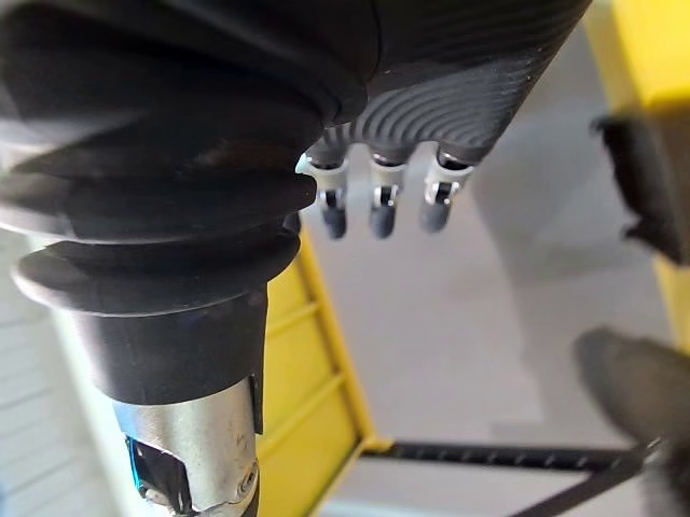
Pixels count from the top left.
<question>camera to the point at (468, 43) distance pls
Measure in millimetres.</question>
<answer>58 mm</answer>
<question>camera to the point at (452, 87) distance pls
Measure in millimetres.</question>
<answer>71 mm</answer>
<question>camera to the point at (168, 498) distance pls
Measure in millimetres.</question>
<answer>88 mm</answer>
<question>camera to the point at (235, 424) distance pls
Measure in millimetres.</question>
<answer>90 mm</answer>
